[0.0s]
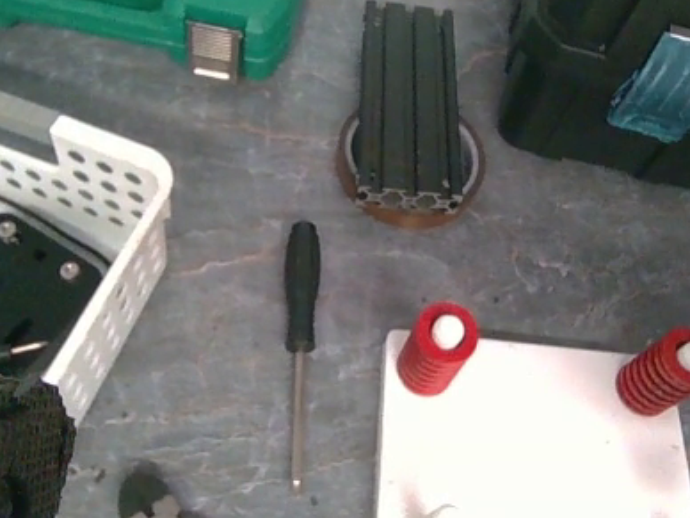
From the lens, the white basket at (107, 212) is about 37.2 cm away.
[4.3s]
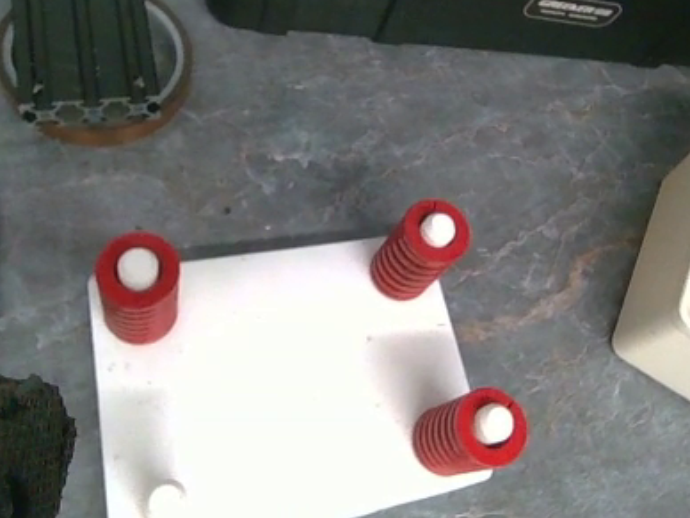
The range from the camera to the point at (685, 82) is 46.0 cm.
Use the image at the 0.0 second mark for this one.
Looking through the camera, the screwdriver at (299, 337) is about 36.5 cm away.
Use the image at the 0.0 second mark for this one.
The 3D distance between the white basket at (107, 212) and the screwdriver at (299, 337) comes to 11.8 cm.
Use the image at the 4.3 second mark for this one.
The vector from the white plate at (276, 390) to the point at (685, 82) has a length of 35.4 cm.
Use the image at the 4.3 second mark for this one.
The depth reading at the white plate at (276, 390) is 30.8 cm.
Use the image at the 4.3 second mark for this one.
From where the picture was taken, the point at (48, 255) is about 32.5 cm away.
